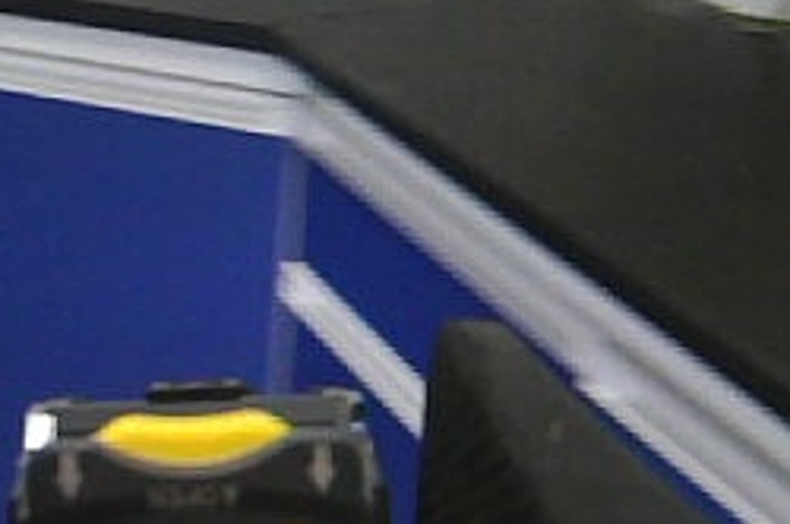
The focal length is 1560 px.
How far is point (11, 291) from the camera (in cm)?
122.5
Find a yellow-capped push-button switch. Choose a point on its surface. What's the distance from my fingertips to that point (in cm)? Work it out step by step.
Where the fingertips would meet: at (191, 442), depth ≈ 12.0 cm
Yellow-capped push-button switch: at (219, 437), depth ≈ 11.4 cm
Forward = object depth - fingertip depth = 11.4 - 12.0 = -0.6 cm
Right of the fingertips ≈ 0.2 cm
Down from the fingertips ≈ -0.2 cm
Distance = √(forward² + right² + down²) = √((-0.6)² + 0.2² + (-0.2)²) = 0.7 cm
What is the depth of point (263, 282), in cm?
133.7
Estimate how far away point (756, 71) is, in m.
1.18
